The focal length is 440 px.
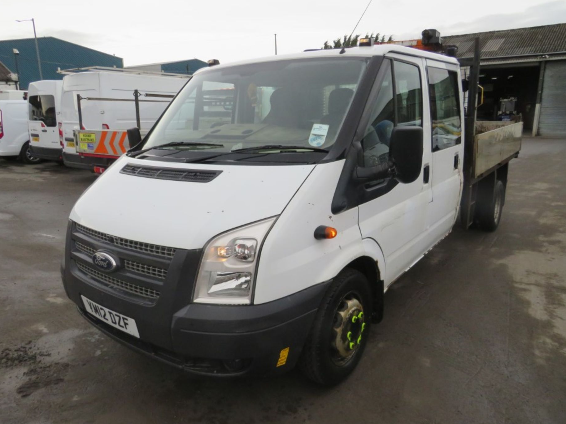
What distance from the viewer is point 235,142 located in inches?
117

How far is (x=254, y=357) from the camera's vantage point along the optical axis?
224 cm

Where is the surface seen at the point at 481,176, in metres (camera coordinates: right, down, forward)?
(2.27, -0.41, 5.04)

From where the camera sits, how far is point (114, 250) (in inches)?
96.0

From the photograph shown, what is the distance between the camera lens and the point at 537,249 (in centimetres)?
552

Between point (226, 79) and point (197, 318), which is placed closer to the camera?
point (197, 318)

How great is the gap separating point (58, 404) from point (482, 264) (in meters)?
4.39

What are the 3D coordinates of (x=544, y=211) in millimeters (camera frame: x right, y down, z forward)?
(4471, -16, 7565)

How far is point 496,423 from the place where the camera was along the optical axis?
2.50 meters

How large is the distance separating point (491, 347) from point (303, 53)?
2610 mm

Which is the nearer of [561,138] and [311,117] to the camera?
[311,117]

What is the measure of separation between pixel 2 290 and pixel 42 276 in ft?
1.44

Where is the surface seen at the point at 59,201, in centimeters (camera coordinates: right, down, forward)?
(-441, -21, 868)

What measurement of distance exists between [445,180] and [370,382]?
2085mm

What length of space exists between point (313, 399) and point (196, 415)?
71 cm

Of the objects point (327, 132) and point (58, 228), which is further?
point (58, 228)

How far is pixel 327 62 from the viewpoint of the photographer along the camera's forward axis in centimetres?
312

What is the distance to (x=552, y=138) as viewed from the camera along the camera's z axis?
2303 centimetres

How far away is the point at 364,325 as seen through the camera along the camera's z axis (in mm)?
2963

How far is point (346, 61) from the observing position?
3.06 m

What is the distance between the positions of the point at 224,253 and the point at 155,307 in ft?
1.54

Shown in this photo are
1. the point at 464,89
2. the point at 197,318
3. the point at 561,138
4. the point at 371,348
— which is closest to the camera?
the point at 197,318

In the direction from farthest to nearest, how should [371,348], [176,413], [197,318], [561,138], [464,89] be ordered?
[561,138] > [464,89] > [371,348] > [176,413] > [197,318]
